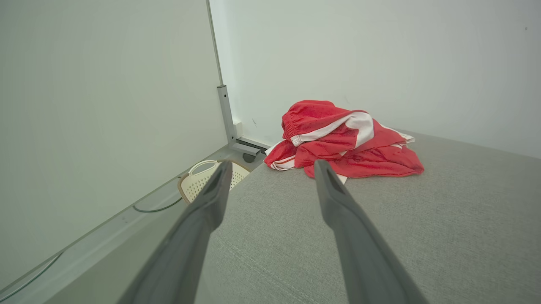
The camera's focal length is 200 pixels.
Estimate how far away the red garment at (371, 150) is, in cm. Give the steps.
True size ≈ 24.8 cm
Edge pixels: (284, 131), (420, 161)
Apparent size = sqrt((420 - 284)^2 + (161 - 131)^2) = 139 px
Distance = focal length * true size / apparent size = 200 * 24.8 / 139 = 35.7 cm
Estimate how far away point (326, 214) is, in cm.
8.7
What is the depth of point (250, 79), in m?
0.94
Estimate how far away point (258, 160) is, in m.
1.08
